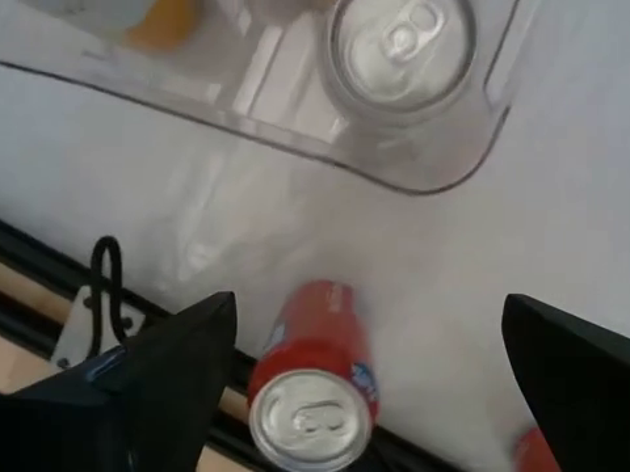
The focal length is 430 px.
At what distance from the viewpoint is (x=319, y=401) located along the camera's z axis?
0.19 m

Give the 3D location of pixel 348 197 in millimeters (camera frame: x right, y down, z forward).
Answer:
(23, -27, 297)

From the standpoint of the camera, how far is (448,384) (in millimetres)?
319

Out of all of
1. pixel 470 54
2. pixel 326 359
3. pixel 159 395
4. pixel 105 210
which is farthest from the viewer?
pixel 105 210

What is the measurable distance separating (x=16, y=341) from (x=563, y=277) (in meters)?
0.40

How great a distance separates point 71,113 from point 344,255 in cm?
21.6

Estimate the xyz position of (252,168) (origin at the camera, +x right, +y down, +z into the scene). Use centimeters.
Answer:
(-4.3, -4.7, 29.7)

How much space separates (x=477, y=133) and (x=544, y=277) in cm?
11.3

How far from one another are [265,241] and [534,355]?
0.23 metres

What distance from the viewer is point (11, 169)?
30.8cm

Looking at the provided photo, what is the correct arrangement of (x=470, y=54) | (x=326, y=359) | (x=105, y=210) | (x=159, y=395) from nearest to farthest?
(x=159, y=395)
(x=326, y=359)
(x=470, y=54)
(x=105, y=210)

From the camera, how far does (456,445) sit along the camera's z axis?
0.33m

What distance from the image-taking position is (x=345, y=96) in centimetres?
28.4

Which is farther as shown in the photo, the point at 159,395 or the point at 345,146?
the point at 345,146

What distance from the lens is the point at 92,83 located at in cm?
29.2

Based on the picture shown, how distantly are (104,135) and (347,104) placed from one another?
17.1 cm

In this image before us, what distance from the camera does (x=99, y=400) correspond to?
5.7 cm

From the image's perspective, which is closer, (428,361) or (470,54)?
(470,54)

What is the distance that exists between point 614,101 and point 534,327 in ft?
0.85

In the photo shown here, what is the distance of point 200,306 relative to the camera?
0.315 feet

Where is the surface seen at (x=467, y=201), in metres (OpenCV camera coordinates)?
(0.105, -0.024, 0.292)

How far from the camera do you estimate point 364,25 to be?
0.899 ft
